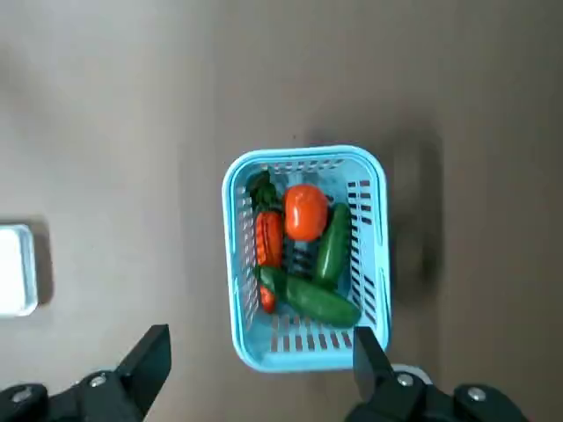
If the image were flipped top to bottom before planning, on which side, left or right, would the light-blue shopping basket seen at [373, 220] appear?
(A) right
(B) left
(A) right
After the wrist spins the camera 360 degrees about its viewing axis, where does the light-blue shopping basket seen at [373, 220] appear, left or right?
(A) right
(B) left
(A) right
